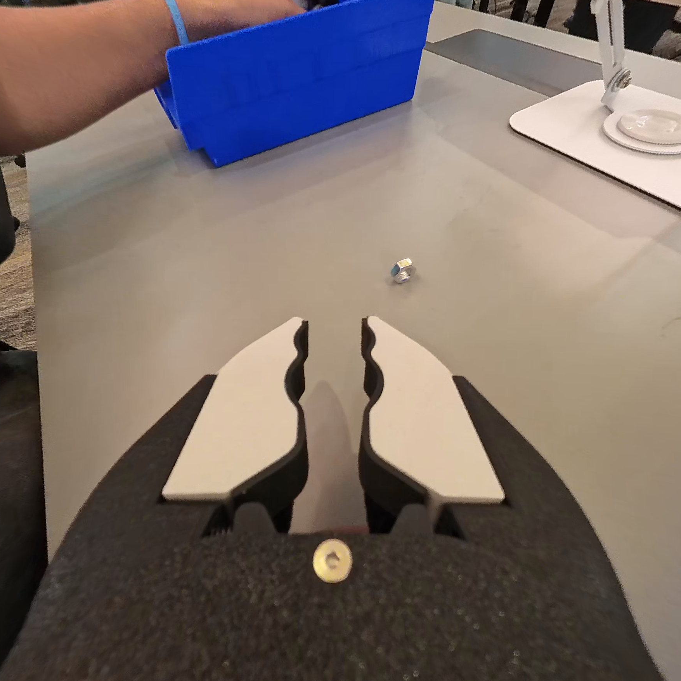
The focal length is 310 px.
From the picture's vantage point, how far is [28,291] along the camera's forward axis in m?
1.30

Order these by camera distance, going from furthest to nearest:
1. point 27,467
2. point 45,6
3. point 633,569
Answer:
1. point 45,6
2. point 27,467
3. point 633,569

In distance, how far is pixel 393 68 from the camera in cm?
35.7

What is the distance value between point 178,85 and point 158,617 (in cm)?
36.1

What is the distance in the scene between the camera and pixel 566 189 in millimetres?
283

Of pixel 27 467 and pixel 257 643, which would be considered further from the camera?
pixel 27 467

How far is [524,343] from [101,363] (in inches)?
11.27

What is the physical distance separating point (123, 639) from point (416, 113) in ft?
1.57

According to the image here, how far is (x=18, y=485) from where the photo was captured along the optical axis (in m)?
0.17

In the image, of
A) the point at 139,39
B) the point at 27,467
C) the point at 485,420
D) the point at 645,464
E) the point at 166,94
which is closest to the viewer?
the point at 485,420

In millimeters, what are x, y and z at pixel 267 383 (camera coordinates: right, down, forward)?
(-21, 13, 90)

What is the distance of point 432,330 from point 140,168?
0.38m

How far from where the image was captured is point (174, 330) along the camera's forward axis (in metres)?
0.23

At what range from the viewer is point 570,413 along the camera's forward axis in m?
0.18

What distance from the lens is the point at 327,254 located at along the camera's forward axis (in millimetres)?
261

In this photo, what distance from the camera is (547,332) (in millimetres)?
206

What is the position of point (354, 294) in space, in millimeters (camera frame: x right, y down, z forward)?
(11, -34, 235)

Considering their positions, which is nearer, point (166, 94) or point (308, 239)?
point (308, 239)

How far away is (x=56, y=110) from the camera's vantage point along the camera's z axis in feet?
0.82

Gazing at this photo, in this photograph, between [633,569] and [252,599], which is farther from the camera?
[633,569]

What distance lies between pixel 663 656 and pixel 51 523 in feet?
0.93

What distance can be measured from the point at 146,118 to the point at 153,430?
1.739 ft

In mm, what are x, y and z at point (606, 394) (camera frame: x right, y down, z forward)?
(153, 31, 181)
